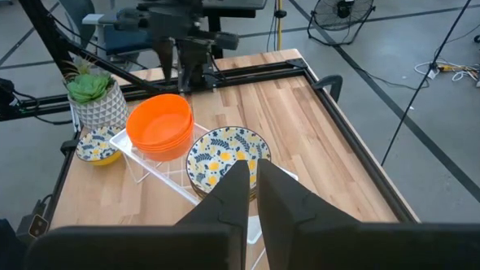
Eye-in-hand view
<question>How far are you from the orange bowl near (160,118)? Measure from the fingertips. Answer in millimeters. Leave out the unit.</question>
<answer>445</answer>
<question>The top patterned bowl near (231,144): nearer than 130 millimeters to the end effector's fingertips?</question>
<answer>No</answer>
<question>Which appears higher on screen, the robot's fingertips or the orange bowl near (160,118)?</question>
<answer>The orange bowl near (160,118)</answer>
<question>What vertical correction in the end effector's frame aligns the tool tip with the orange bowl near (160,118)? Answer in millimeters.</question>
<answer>down by 117</answer>
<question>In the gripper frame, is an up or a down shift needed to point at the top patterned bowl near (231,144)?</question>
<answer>down</answer>
